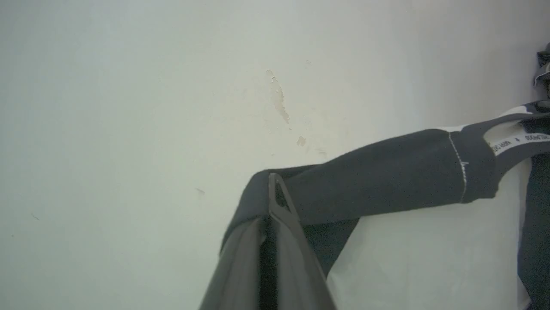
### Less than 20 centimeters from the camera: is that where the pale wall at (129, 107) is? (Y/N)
N

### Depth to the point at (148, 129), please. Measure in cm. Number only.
34.1

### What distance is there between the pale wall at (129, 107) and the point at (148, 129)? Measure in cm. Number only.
4.5

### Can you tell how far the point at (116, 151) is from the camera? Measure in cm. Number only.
33.0

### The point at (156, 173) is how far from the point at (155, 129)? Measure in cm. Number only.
7.2

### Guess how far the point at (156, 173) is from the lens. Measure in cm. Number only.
34.4

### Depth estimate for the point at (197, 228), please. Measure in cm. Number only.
35.1

